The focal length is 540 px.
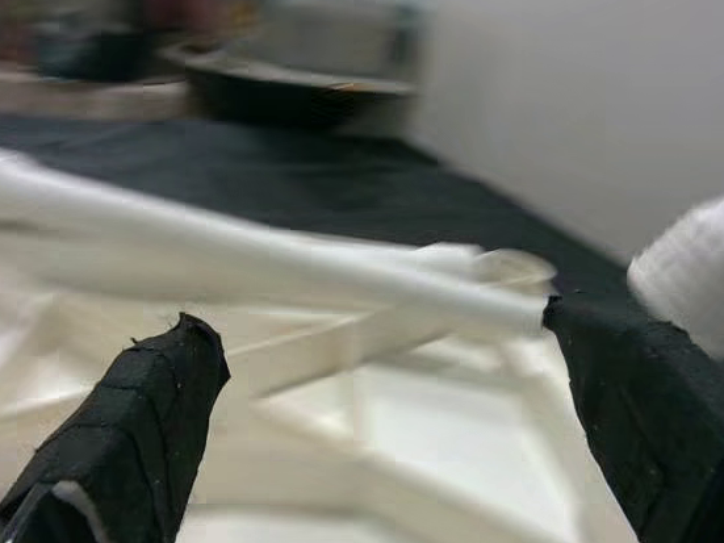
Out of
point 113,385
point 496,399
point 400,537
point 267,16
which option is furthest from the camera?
point 267,16

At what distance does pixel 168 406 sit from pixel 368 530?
147 millimetres

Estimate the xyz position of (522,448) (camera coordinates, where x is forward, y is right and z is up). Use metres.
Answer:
(0.261, 0.078, -0.087)

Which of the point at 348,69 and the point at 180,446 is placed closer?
the point at 180,446

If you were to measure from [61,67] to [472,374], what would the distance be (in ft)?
3.123

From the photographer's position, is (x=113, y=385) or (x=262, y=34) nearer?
(x=113, y=385)

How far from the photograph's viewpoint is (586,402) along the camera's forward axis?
0.090 metres

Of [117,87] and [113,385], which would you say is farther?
[117,87]

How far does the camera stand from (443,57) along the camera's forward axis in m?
0.872

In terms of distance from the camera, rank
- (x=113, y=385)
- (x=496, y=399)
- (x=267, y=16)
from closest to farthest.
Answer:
(x=113, y=385) → (x=496, y=399) → (x=267, y=16)

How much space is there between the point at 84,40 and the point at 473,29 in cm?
67.3

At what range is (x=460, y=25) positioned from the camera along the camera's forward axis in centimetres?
84.2

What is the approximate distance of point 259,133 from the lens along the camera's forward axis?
811 millimetres

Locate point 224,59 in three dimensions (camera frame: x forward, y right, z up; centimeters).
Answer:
(86.6, -22.7, 34.6)

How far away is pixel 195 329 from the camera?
9.1 centimetres

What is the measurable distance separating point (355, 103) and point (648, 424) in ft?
2.838

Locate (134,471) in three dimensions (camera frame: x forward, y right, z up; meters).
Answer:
(0.068, -0.029, -0.026)

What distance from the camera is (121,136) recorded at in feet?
2.445

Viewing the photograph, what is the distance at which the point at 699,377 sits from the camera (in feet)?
0.225

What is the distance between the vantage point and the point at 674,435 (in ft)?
0.224

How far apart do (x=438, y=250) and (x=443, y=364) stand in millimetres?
84

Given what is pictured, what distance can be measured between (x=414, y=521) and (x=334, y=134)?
2.446ft

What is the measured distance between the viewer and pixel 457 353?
320mm
